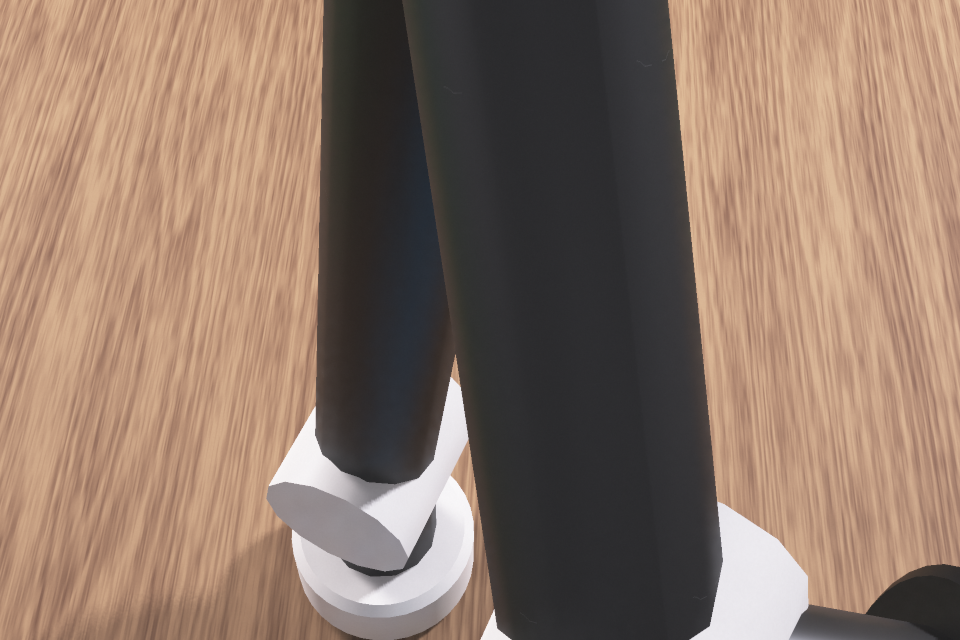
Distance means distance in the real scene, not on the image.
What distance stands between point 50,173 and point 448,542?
12.53 inches

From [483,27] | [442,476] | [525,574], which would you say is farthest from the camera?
[442,476]

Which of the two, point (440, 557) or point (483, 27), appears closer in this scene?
point (483, 27)

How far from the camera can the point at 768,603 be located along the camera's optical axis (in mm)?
255

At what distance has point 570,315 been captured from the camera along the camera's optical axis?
22.1 centimetres

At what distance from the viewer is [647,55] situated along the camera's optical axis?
0.217m

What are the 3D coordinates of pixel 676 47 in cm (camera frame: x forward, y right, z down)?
(77.0, 11.5, -15.9)

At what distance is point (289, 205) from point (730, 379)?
24.8 centimetres

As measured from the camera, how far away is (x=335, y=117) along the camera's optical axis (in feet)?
1.031

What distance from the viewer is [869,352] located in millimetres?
656

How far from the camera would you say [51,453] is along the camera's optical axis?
0.619 metres

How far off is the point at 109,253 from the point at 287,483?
0.256 metres

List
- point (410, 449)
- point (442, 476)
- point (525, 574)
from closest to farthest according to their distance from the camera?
1. point (525, 574)
2. point (410, 449)
3. point (442, 476)

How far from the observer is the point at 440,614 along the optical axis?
56.7cm

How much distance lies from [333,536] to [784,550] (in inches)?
10.66

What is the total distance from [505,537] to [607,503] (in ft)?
0.073

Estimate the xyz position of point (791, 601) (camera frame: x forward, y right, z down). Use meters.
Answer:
(0.261, 0.062, 0.056)

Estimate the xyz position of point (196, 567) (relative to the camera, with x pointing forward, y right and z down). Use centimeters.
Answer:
(58.9, -12.7, 11.1)

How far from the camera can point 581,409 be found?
0.226m

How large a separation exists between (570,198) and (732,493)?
42.1 cm

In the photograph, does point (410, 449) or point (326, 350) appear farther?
point (410, 449)

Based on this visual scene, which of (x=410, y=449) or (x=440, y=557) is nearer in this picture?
(x=410, y=449)

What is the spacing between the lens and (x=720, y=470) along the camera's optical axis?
2.030ft
